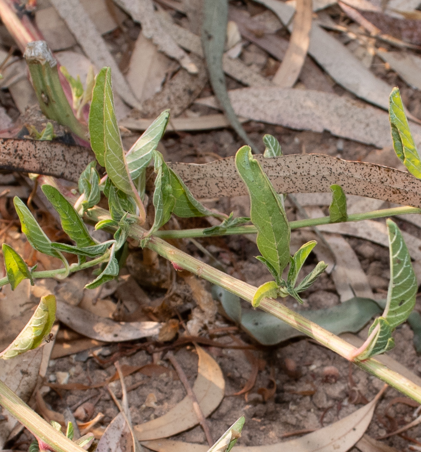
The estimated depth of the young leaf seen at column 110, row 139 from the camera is 21.0cm.
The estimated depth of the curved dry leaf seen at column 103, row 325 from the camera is 28.8cm.
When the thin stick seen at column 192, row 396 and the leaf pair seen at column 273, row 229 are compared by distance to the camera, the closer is the leaf pair.
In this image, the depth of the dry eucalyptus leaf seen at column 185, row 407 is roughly 27.1cm.
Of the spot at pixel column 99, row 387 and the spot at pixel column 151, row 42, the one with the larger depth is the spot at pixel column 151, row 42.
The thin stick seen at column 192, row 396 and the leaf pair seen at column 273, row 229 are 10.3cm apart.
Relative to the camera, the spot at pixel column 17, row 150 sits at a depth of 25.6cm.
